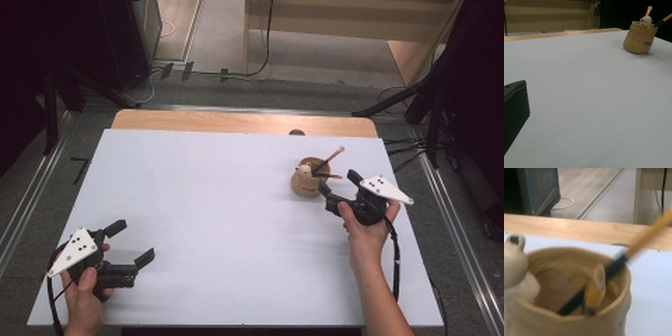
measured depth of the pencil @ x=640, y=242: 6.7 inches
the point at x=507, y=177 distance to camera: 57.5 inches
the point at x=572, y=229 range from camera: 17.1 inches
closest between the point at x=516, y=193 and the point at x=664, y=288: The point at x=664, y=288
more distant of the point at x=613, y=307 / the point at x=657, y=186: The point at x=657, y=186
the point at x=509, y=193 depth from viewpoint: 59.0 inches
